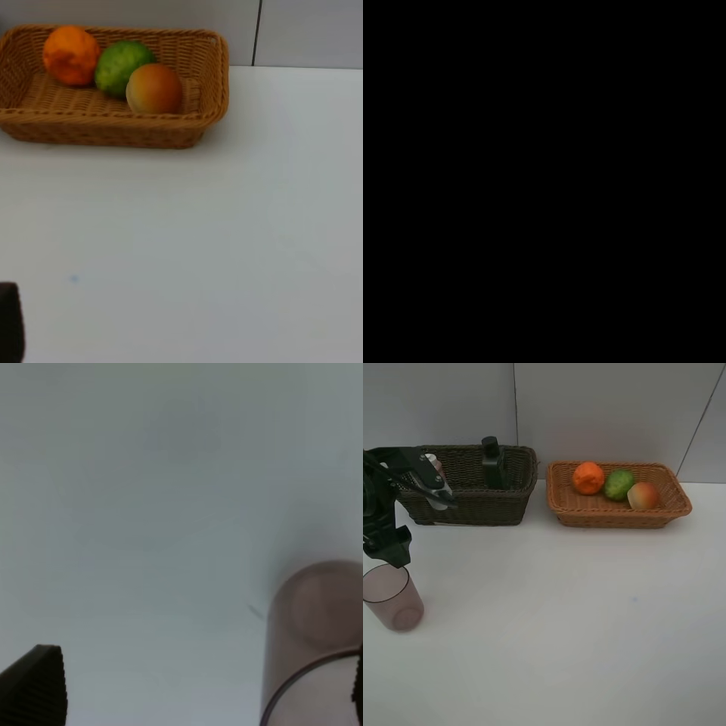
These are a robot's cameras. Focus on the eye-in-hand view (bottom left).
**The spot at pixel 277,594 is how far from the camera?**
21.3 centimetres

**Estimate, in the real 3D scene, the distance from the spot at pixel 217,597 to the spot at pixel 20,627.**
11.1 centimetres

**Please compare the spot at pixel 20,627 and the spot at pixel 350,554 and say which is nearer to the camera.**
the spot at pixel 350,554

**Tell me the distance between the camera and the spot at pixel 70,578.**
23.7 centimetres

